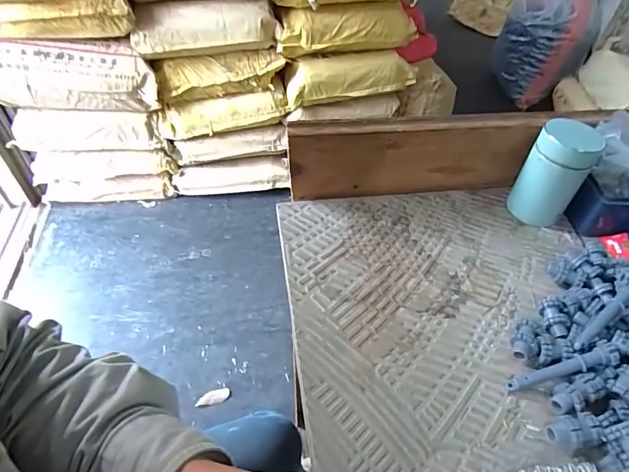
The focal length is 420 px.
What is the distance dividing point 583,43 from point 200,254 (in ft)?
6.321

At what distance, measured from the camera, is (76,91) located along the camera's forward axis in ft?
4.016

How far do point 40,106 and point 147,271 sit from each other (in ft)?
1.806

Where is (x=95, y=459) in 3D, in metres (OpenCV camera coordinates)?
(-0.139, 0.143, 0.283)

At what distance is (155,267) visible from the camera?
4.473ft

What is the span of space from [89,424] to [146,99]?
1175 millimetres

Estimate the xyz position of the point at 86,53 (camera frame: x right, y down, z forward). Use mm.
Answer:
(-606, -491, 1184)

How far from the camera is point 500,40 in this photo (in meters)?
2.069

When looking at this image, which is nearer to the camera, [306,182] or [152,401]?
[152,401]

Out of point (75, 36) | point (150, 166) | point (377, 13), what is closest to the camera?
point (75, 36)

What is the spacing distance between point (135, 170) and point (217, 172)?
10.27 inches

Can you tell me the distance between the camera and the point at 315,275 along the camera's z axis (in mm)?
427

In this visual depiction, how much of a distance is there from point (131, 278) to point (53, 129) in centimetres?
50.1

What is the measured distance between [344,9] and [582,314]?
1149mm

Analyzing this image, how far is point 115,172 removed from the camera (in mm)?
1449

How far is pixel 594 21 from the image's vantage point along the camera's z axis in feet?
6.258

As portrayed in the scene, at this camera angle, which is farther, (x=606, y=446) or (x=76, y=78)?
(x=76, y=78)

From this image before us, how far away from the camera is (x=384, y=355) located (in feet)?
1.219

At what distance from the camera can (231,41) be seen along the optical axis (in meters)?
1.212

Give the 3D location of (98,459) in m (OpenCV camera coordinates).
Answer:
(-0.137, 0.143, 0.283)

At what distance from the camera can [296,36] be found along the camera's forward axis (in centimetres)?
122.8

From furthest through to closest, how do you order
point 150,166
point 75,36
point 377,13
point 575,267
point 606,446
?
point 150,166, point 377,13, point 75,36, point 575,267, point 606,446
